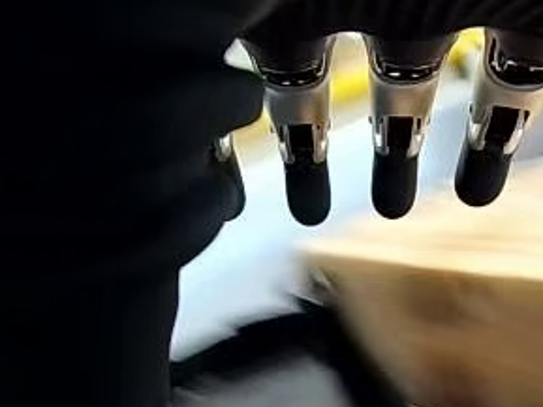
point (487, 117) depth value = 144 millimeters
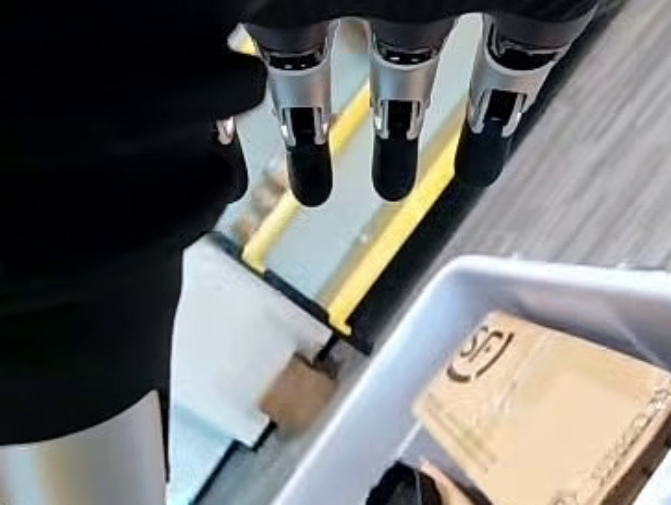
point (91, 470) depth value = 72 millimeters
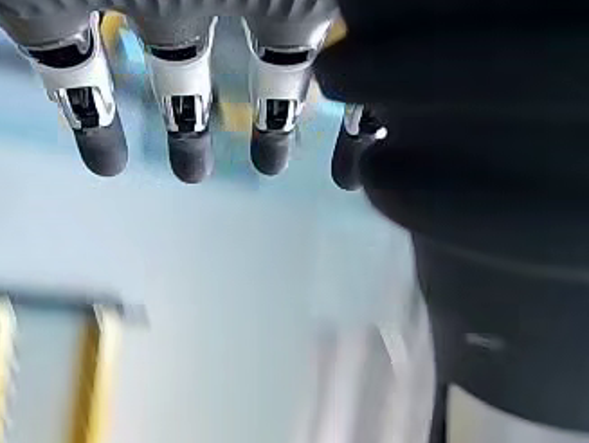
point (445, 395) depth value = 76 millimeters
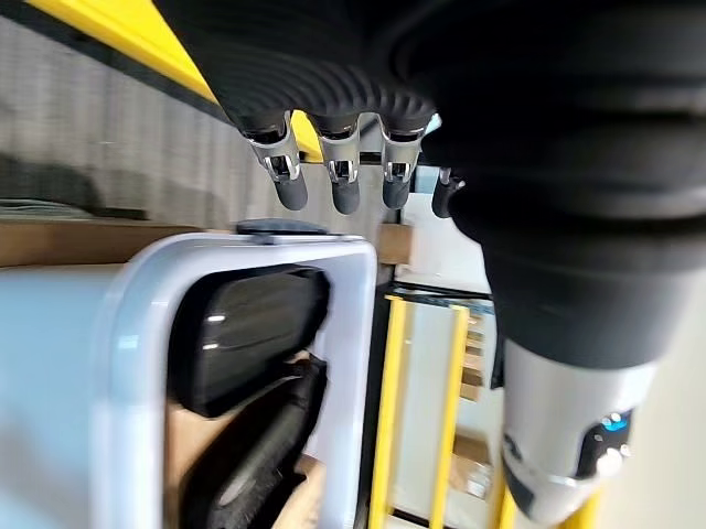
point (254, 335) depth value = 372 millimeters
